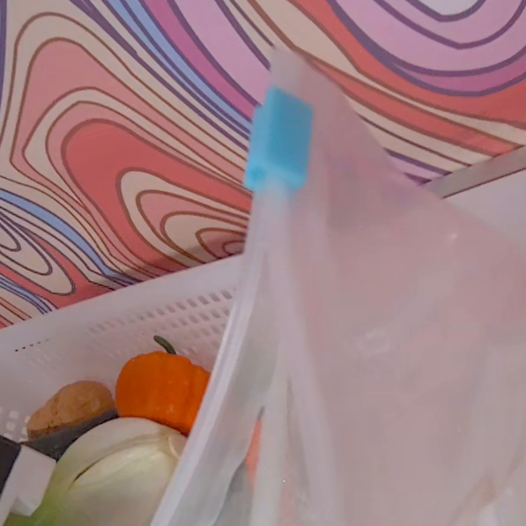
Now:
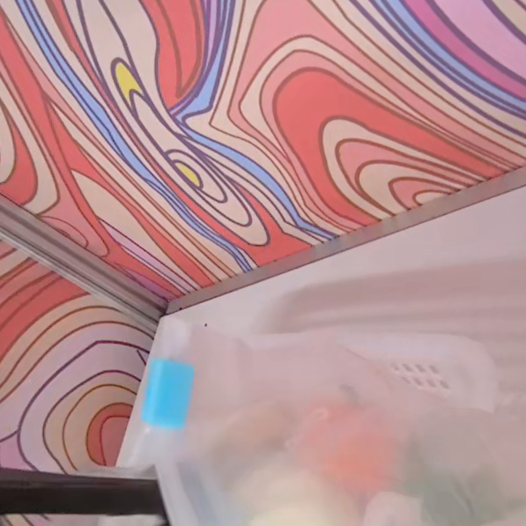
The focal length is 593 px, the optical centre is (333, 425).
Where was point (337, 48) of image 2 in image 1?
[123, 101]
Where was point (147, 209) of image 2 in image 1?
out of view
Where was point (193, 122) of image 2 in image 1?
out of view
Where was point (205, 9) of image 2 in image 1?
out of view
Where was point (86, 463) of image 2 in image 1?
out of view
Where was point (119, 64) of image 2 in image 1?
out of view
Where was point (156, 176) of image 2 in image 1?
out of view
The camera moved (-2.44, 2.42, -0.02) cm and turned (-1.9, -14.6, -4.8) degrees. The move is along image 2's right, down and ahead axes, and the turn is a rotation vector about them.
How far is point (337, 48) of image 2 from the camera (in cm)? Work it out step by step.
Match in image 1: (123, 101)
Lens distortion: small, but non-square pixels can throw off triangulation
Estimated depth ≈ 47.0 cm
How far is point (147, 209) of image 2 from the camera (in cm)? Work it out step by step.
Match in image 1: out of view, so can't triangulate
Estimated depth ≈ 70.6 cm
